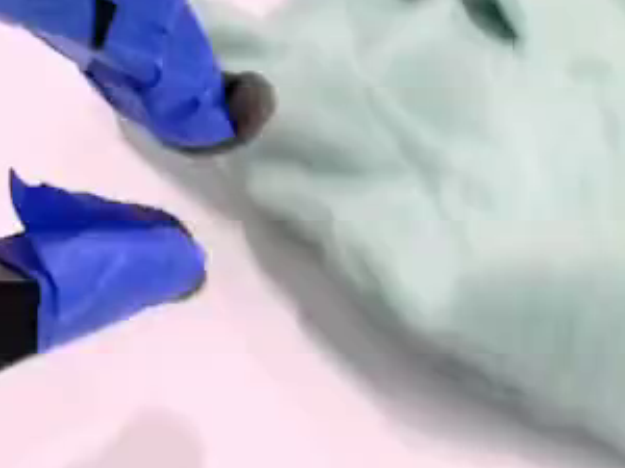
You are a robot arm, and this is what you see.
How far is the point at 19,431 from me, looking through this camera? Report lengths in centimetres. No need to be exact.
About 16 centimetres
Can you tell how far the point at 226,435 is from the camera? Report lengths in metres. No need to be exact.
About 0.15 metres
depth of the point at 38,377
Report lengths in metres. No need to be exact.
About 0.17 metres
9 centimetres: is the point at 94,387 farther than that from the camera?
Yes
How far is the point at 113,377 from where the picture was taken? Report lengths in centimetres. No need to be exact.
About 17 centimetres
